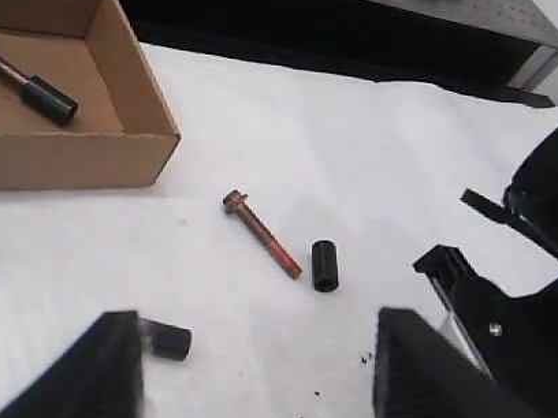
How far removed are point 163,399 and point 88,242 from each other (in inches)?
3.98

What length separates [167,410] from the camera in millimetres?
354

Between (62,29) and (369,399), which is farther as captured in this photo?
(62,29)

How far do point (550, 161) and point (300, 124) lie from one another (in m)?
0.316

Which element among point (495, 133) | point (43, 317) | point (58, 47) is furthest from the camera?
point (495, 133)

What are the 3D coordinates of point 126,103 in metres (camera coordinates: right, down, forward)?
(-0.105, -0.073, 0.457)

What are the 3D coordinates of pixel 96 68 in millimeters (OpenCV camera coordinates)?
(-134, -103, 486)

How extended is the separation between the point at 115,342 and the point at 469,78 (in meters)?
0.831

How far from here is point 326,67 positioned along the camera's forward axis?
0.695 m

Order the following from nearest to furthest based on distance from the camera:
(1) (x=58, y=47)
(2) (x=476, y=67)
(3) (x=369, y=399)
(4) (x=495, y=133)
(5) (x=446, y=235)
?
(3) (x=369, y=399) → (1) (x=58, y=47) → (5) (x=446, y=235) → (4) (x=495, y=133) → (2) (x=476, y=67)

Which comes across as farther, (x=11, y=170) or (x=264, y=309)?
(x=264, y=309)

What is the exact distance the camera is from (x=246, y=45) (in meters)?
0.646

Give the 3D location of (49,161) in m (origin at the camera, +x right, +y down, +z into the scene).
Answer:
(-0.130, -0.027, 0.377)

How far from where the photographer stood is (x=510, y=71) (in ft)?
2.969

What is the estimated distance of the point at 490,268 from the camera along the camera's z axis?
1.927 ft

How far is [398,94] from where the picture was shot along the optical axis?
2.312 feet

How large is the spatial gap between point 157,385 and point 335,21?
45.9 centimetres

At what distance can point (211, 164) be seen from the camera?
491 millimetres

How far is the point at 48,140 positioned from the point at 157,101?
8.8cm

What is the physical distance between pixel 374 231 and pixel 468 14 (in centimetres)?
39.8

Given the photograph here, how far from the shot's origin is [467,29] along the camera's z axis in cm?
79.5

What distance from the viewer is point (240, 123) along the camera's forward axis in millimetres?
538

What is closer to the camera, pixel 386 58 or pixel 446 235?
pixel 446 235
